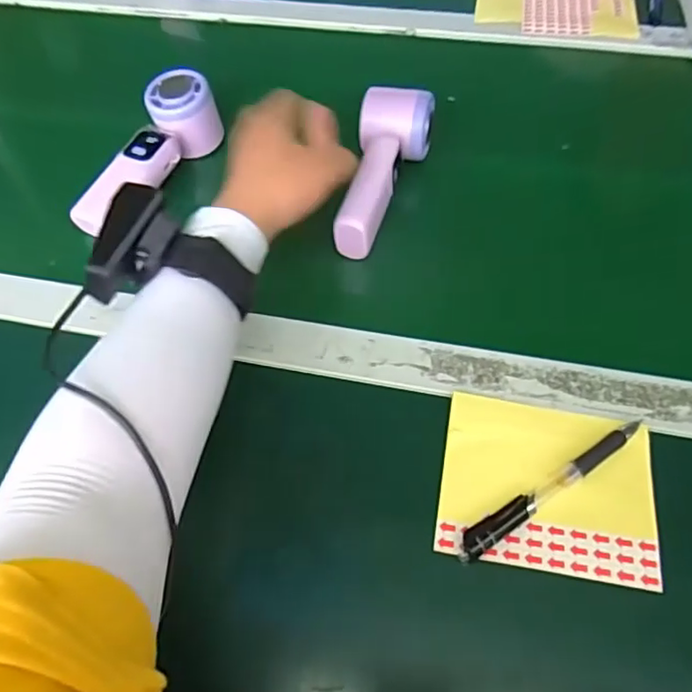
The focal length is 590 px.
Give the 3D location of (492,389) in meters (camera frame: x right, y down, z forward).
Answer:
(0.096, 0.028, 0.388)

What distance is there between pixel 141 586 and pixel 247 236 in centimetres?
20.1

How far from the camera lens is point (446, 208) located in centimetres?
88.9

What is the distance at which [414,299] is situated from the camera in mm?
895

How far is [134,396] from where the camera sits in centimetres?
28.4

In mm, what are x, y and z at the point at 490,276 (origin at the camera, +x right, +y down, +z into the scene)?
(209, -101, 857)

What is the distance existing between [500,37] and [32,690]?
0.69m

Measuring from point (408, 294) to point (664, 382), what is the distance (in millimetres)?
535

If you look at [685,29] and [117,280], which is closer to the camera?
[117,280]

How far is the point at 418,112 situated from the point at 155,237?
0.26m

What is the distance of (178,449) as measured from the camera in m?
0.30

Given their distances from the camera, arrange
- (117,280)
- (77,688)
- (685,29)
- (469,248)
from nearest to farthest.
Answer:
(77,688), (117,280), (685,29), (469,248)

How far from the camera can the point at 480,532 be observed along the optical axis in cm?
32.9

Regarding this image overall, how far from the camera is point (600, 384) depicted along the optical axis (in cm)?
38.6

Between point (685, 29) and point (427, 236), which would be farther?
point (427, 236)

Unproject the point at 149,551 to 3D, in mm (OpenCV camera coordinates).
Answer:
(-91, 95, 274)

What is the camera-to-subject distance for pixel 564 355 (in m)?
0.79

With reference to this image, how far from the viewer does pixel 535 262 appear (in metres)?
0.82

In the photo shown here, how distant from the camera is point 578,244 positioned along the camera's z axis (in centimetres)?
78.9

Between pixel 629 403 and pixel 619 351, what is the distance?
399 mm

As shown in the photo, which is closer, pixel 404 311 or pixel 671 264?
pixel 671 264

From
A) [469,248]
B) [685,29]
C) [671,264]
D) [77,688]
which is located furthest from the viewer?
[469,248]

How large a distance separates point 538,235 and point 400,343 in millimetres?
495
